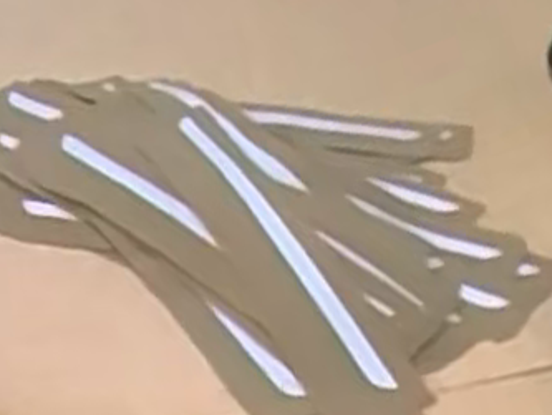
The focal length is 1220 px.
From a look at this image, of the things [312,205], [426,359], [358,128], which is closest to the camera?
[426,359]

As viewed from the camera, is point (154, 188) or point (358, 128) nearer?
point (154, 188)

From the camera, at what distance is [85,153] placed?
694 mm

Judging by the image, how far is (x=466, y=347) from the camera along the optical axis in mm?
582

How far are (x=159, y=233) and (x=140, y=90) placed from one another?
155mm

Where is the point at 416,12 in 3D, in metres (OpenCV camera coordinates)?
(0.136, -0.189, 1.182)

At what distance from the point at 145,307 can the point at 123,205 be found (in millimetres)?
66

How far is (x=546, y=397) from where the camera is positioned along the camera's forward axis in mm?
557

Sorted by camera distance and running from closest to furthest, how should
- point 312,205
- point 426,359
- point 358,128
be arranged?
point 426,359, point 312,205, point 358,128

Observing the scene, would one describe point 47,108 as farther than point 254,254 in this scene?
Yes

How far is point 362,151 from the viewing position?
0.73m

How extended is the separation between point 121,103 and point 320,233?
0.662 feet

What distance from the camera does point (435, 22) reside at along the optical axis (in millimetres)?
1201

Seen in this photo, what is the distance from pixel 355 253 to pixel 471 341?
70 mm

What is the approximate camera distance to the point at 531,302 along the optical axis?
0.60 m

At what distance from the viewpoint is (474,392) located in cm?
56.2

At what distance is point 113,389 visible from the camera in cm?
58.4

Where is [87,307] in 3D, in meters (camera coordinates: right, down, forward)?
(-0.097, 0.052, 0.629)

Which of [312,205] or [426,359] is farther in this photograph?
[312,205]

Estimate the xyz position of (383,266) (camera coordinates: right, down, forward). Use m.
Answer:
(0.053, 0.029, 0.602)

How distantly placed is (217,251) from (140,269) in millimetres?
47

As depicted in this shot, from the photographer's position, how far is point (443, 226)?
64.4 centimetres

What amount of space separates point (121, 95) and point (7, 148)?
0.08 meters
